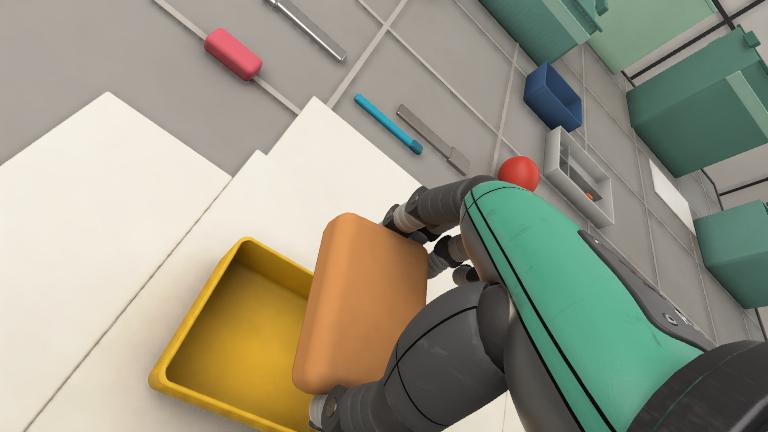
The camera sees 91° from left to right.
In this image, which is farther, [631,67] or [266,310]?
[631,67]

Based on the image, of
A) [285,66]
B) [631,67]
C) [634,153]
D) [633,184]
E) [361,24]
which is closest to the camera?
[285,66]

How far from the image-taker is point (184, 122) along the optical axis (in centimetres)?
32.2

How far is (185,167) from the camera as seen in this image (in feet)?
0.997

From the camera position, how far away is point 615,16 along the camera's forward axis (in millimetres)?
1132

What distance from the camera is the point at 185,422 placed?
0.796 ft

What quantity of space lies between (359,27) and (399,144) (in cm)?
18.2

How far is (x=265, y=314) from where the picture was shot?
0.293 meters

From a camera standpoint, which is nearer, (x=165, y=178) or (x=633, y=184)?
(x=165, y=178)

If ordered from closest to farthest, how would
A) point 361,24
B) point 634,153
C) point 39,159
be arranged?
1. point 39,159
2. point 361,24
3. point 634,153

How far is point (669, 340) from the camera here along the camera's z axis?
0.241ft

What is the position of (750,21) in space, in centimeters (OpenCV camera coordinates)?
(159.8, -84.8, 166.1)

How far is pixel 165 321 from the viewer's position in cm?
25.7

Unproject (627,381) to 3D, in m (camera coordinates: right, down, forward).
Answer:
(0.042, 0.029, 0.066)

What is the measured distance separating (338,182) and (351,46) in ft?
0.699

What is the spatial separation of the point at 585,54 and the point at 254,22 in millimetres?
1087

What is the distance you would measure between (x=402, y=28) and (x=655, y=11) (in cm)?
95.5

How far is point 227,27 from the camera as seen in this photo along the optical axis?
1.270 feet

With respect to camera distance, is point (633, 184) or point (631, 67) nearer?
point (633, 184)

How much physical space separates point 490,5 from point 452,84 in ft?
1.058

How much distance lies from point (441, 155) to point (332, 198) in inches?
8.01

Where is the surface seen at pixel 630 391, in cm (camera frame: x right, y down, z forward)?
(4.2, 3.0, 6.5)

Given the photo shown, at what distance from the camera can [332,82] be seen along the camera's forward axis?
0.448 metres
